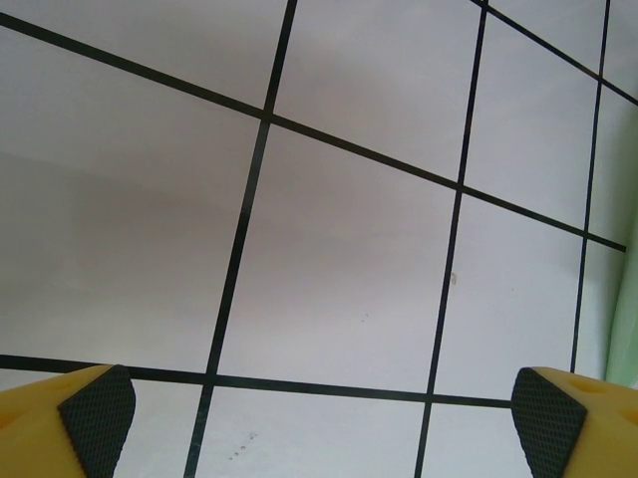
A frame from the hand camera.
The depth at the spot at x=175, y=414 is 134 mm.
The depth of the spot at x=284, y=162 is 155 mm.
The spot at x=198, y=49 appears at a camera distance of 143 mm.
Checking the spot at x=38, y=308 against the spot at x=249, y=360, the one with less depth is the spot at x=38, y=308.
The spot at x=88, y=32 sits 128 mm from the camera.
